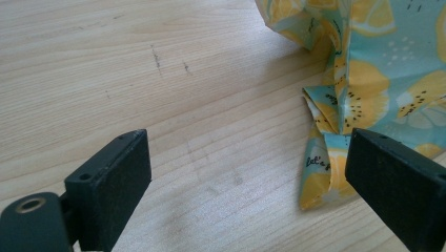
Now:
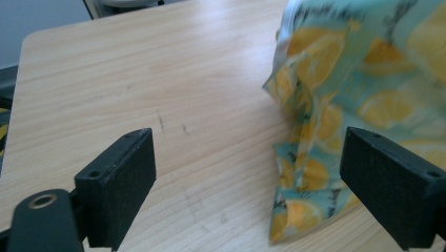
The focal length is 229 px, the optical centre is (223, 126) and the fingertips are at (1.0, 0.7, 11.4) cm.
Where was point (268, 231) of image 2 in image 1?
[297, 196]
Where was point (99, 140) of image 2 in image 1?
[77, 78]
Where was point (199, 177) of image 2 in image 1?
[205, 127]
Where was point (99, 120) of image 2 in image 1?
[77, 55]
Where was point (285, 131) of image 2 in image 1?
[316, 74]
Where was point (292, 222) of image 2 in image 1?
[336, 184]
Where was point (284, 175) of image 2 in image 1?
[324, 119]
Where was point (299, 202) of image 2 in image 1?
[345, 155]
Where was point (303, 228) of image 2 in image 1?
[347, 192]
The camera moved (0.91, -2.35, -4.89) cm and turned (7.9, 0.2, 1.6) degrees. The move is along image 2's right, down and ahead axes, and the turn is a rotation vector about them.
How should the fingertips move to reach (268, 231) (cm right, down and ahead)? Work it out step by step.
Match in image 1: (297, 196)
Lens distortion: small
With the camera's turn undone = (297, 196) rotated by (-7.9, -0.2, -1.6) degrees = (303, 230)
Parallax in x = 303 - 268 = 35 px
Pixels from centre = 303 - 223 = 80 px
Depth = (focal length * move right - pixels from centre * move ahead) / parallax = (229 * 0.91 - 80 * (-4.89)) / 35 = (208.39 - (-391.2)) / 35 = 599.59 / 35 = 17.1 cm
Right of the camera = (x - centre x) * depth / focal length = (268 - 223) * 17.1 / 229 = 3.4 cm
Down from the camera = (y - centre y) * depth / focal length = (231 - 126) * 17.1 / 229 = 7.8 cm
Offset = (right, down, depth) - fingertips = (3.4, 7.8, 17.1) - (1.0, 0.7, 11.4) = (2.4, 7.1, 5.7) cm
If I closed now, would that point be between the fingertips? no
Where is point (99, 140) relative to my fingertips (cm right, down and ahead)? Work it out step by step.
Match in image 1: (77, 78)
Lens distortion: small
With the camera's turn undone = (77, 78) rotated by (-7.9, -0.2, -1.6) degrees = (78, 114)
Parallax in y = 114 - 140 = -26 px
Pixels from centre = 114 - 126 = -12 px
Depth = (focal length * move down - pixels from centre * move ahead) / parallax = (229 * (-2.35) - (-12) * (-4.89)) / (-26) = (-538.15 - 58.68) / (-26) = -596.83 / (-26) = 23.0 cm
Right of the camera = (x - centre x) * depth / focal length = (99 - 223) * 23.0 / 229 = -12.5 cm
Down from the camera = (y - centre y) * depth / focal length = (140 - 126) * 23.0 / 229 = 1.4 cm
Offset = (right, down, depth) - fingertips = (-12.5, 1.4, 23.0) - (1.0, 0.7, 11.4) = (-13.5, 0.7, 11.6) cm
If I closed now, would that point be between the fingertips? no
